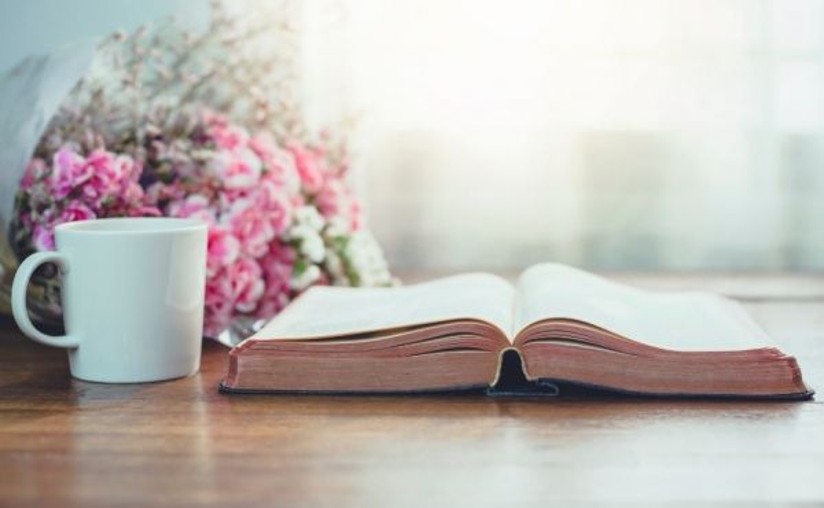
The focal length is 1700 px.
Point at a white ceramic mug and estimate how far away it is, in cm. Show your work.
Position in the image: (125, 297)
Edge pixels: (11, 293), (202, 301)
Apparent size = √((202 − 11)² + (301 − 293)²) = 191 px
Real size ≈ 10.7 cm
Distance = focal length × real size ÷ apparent size = 1700 × 10.7 ÷ 191 = 95.2 cm
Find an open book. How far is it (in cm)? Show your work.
Position in the image: (514, 330)
Edge pixels: (242, 342), (794, 359)
Apparent size = √((794 − 242)² + (359 − 342)²) = 552 px
Real size ≈ 30.4 cm
Distance = focal length × real size ÷ apparent size = 1700 × 30.4 ÷ 552 = 93.6 cm
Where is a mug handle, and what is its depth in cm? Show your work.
Position in the image: (21, 298)
Edge pixels: (32, 254), (44, 343)
Apparent size = √((44 − 32)² + (343 − 254)²) = 90 px
Real size ≈ 5.0 cm
Distance = focal length × real size ÷ apparent size = 1700 × 5.0 ÷ 90 = 94.4 cm
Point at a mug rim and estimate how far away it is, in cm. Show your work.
Position in the image: (132, 225)
Edge pixels: (55, 227), (208, 224)
Apparent size = √((208 − 55)² + (227 − 224)²) = 153 px
Real size ≈ 9.1 cm
Distance = focal length × real size ÷ apparent size = 1700 × 9.1 ÷ 153 = 101.1 cm
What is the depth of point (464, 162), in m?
1.400
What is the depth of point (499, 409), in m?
0.908
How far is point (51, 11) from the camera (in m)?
1.392
